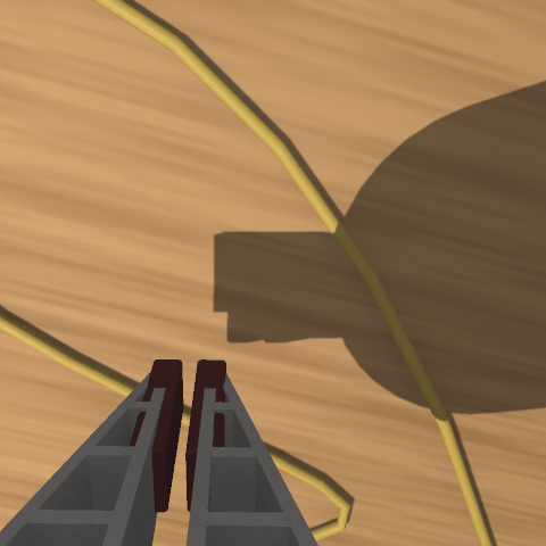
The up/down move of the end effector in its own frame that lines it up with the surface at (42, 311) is 0.7 cm up.
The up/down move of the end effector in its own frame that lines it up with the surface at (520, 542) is 8.2 cm down.
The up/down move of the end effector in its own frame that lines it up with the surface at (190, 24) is 8.5 cm up.
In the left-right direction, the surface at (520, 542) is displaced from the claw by 11.3 cm to the right.
